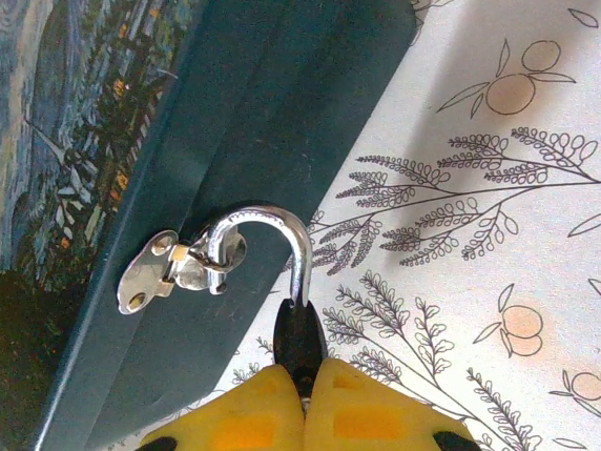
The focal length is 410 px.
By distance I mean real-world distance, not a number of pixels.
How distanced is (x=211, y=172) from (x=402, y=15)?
0.071m

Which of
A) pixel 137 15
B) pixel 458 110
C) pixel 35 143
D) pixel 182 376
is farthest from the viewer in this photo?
pixel 182 376

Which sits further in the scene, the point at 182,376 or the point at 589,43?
the point at 182,376

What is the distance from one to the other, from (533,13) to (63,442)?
16.0 cm

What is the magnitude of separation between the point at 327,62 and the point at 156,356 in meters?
0.092

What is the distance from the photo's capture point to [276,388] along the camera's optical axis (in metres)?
0.079

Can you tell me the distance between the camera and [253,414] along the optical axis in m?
0.071

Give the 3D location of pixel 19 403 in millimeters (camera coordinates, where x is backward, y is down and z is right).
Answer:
(-98, 43, -69)

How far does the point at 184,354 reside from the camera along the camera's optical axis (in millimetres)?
130

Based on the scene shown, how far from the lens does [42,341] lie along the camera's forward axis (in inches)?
3.59

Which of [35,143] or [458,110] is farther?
[458,110]

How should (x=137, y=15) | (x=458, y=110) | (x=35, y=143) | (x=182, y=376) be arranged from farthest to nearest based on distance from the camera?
(x=182, y=376)
(x=458, y=110)
(x=35, y=143)
(x=137, y=15)

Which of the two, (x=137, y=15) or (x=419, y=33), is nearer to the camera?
(x=137, y=15)

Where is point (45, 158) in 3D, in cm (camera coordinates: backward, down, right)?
(-8.9, -1.5, -5.6)

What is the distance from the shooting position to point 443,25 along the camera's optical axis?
0.385ft

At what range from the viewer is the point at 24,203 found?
0.095 m

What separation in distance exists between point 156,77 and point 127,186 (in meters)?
0.020

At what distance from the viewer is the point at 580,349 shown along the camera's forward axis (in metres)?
0.101

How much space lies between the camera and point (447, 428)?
0.064m

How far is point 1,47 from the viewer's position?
0.100 metres

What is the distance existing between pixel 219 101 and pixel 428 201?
0.071 metres

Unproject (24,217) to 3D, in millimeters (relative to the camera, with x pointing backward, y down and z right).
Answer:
(-95, -2, -65)

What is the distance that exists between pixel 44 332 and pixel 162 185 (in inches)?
1.87
